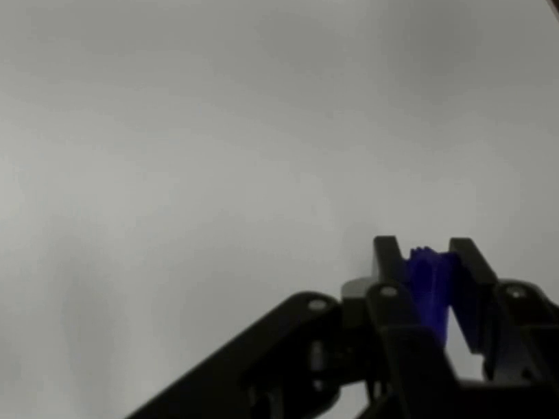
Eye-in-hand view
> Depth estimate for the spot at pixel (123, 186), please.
About 262mm from the camera.
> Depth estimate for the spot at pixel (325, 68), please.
About 248mm from the camera.
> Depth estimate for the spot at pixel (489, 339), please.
About 126mm from the camera.
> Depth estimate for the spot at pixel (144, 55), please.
About 271mm from the camera.
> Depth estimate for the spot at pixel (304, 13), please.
About 254mm from the camera.
